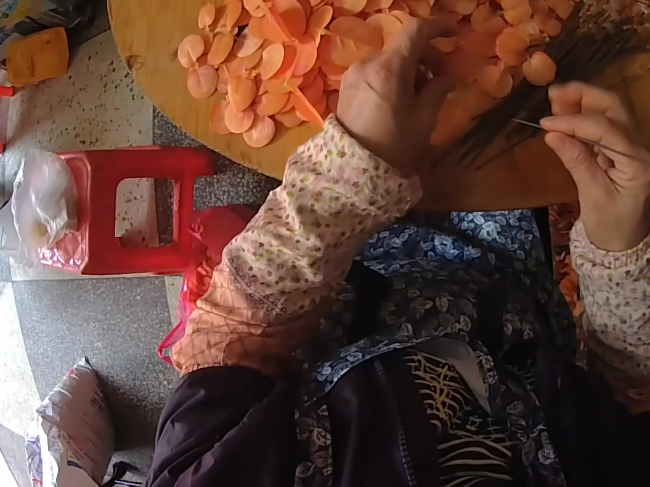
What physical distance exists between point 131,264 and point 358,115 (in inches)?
30.28

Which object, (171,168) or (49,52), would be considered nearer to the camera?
(171,168)

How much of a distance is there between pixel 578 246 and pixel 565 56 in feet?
0.576

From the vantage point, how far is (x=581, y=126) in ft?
0.599

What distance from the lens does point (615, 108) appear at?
0.178m

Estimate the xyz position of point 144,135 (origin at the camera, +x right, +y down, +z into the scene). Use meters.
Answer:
(-0.652, -0.377, 1.201)

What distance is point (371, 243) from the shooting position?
470mm

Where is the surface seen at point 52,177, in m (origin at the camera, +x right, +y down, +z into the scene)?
(-0.609, -0.142, 0.668)

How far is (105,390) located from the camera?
1347mm

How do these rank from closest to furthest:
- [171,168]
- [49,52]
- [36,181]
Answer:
[36,181] < [171,168] < [49,52]

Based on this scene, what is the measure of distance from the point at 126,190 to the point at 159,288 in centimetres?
37.8

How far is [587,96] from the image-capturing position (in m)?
0.189

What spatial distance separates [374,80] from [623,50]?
10.76 inches

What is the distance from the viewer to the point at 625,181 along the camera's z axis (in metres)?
0.175

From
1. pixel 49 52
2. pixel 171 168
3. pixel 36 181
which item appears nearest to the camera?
pixel 36 181

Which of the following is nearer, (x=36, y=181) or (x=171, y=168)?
(x=36, y=181)

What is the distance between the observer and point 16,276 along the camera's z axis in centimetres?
147.4

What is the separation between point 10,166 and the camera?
4.678 feet

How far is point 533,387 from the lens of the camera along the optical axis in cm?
22.0

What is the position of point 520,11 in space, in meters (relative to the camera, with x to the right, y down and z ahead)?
(0.168, -0.208, 0.255)

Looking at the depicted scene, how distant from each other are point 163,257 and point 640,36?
1.020 meters

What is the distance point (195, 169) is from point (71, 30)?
1115mm
